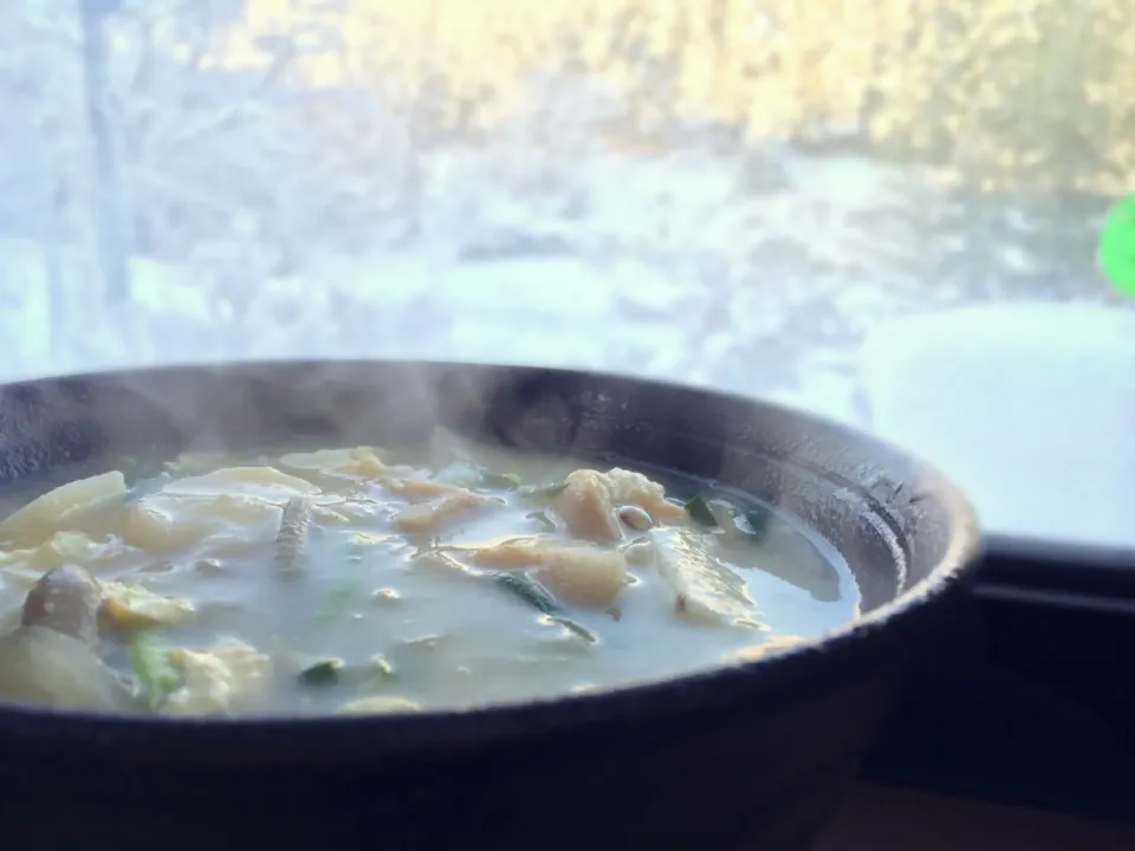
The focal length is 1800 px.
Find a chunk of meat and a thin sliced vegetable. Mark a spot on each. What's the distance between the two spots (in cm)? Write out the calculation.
Chunk of meat: pixel (563, 569), depth: about 39.0 cm
Thin sliced vegetable: pixel (293, 537), depth: about 40.6 cm
Gap in the image plane: about 6.1 cm
Depth gap = 40.6 - 39.0 = 1.6 cm
Straight-line distance = sqrt(gap in the image plane^2 + depth gap^2) = sqrt(6.1^2 + 1.6^2) = 6.3 cm
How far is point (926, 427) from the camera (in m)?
0.507
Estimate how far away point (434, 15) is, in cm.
52.8
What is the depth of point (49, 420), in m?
0.453
